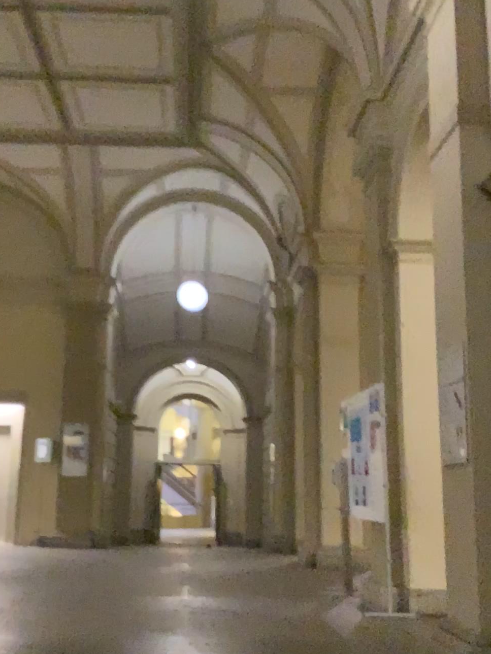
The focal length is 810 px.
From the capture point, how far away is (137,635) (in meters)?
4.90

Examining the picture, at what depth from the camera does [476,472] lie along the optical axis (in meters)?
4.52

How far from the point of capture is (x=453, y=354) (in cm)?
489

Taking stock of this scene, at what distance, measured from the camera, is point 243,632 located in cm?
493

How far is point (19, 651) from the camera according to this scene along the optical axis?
461 centimetres
